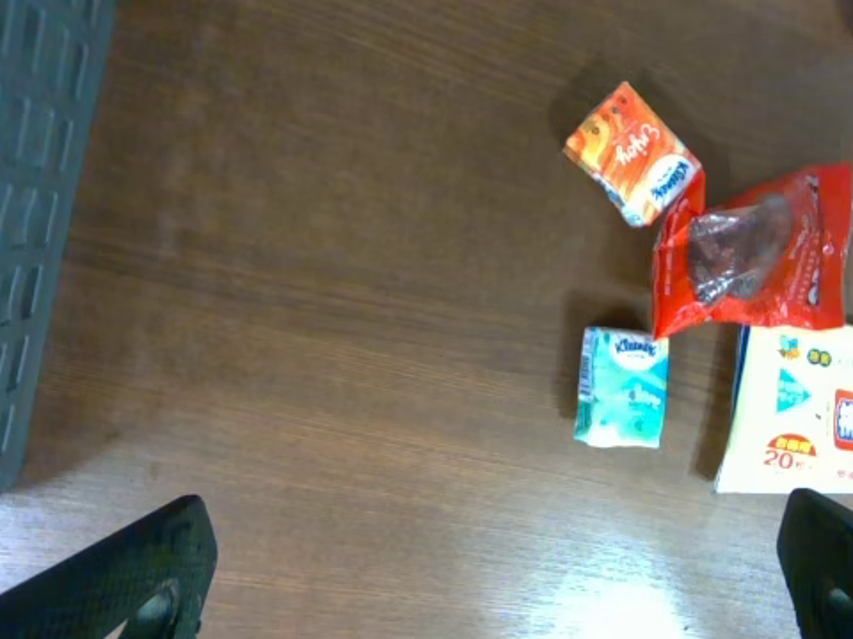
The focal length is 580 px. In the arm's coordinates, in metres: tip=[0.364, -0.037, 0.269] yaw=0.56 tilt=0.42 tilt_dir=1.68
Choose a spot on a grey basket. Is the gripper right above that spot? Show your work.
Grey basket: at (20, 50)
Spot straight below the gripper: (415, 338)
Offset right in the image ≈ -0.166 m
Offset up in the image ≈ 0.132 m
Image right, in the arm's axes = (cos(yaw), sin(yaw)) = (cos(0.56), sin(0.56)) = (0.847, 0.531)
Image up, in the arm's axes = (-sin(yaw), cos(yaw)) = (-0.531, 0.847)
Move = offset right × image right + offset up × image up = -0.166 × (0.847, 0.531) + 0.132 × (-0.531, 0.847) = (-0.211, 0.024) m
New position = tip + move = (0.364, -0.037) + (-0.211, 0.024) = (0.153, -0.013) m
Distance to move = √((-0.211)² + 0.024²) = 0.212 m
Lined up (within 0.02 m)? 0.212 ≥ 0.02, so no
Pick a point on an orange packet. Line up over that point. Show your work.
Orange packet: at (624, 144)
Spot straight below the gripper: (415, 338)
Offset right in the image ≈ 0.126 m
Offset up in the image ≈ 0.122 m
Image right, in the arm's axes = (cos(yaw), sin(yaw)) = (cos(0.56), sin(0.56)) = (0.847, 0.531)
Image up, in the arm's axes = (-sin(yaw), cos(yaw)) = (-0.531, 0.847)
Move = offset right × image right + offset up × image up = 0.126 × (0.847, 0.531) + 0.122 × (-0.531, 0.847) = (0.042, 0.170) m
New position = tip + move = (0.364, -0.037) + (0.042, 0.170) = (0.406, 0.133) m
Distance to move = √(0.042² + 0.170²) = 0.175 m
Lined up before moving (within 0.02 m)? 0.175 ≥ 0.02, so no
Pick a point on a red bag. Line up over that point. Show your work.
Red bag: at (750, 258)
Spot straight below the gripper: (415, 338)
Offset right in the image ≈ 0.210 m
Offset up in the image ≈ 0.053 m
Image right, in the arm's axes = (cos(yaw), sin(yaw)) = (cos(0.56), sin(0.56)) = (0.847, 0.531)
Image up, in the arm's axes = (-sin(yaw), cos(yaw)) = (-0.531, 0.847)
Move = offset right × image right + offset up × image up = 0.210 × (0.847, 0.531) + 0.053 × (-0.531, 0.847) = (0.150, 0.156) m
New position = tip + move = (0.364, -0.037) + (0.150, 0.156) = (0.514, 0.119) m
Distance to move = √(0.150² + 0.156²) = 0.216 m
Lined up before moving (within 0.02 m)? 0.216 ≥ 0.02, so no
